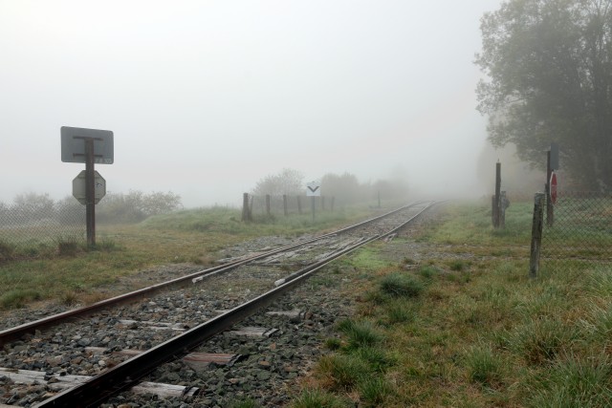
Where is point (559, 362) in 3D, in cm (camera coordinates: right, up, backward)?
(195, -122, -322)

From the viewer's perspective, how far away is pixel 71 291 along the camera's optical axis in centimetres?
694

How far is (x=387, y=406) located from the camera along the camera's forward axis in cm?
325

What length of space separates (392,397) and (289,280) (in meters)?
4.54

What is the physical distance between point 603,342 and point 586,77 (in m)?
27.5

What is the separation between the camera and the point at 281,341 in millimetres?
4809

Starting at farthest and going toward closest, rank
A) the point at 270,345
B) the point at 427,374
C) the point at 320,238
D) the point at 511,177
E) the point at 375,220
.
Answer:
the point at 511,177 > the point at 375,220 > the point at 320,238 > the point at 270,345 > the point at 427,374

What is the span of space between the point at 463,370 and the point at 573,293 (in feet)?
8.13

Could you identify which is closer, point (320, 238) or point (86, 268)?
point (86, 268)

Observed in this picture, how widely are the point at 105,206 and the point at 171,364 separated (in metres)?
23.9

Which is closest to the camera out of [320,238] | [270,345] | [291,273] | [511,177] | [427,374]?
[427,374]

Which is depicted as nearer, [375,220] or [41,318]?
[41,318]

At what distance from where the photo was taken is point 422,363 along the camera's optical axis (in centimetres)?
398

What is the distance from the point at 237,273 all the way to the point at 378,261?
3.37m

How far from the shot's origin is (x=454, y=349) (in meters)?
4.26

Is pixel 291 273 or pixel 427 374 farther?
pixel 291 273

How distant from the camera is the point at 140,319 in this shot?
18.8 feet

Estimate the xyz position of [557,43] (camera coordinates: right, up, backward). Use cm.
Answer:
(1473, 939, -2447)

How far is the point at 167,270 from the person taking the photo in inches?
371

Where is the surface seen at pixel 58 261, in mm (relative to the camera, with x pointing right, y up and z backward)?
(-5708, -1325, -9664)

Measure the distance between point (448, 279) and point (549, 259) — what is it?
2.64m

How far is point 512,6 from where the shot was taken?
26234 millimetres

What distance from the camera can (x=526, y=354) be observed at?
3768 millimetres
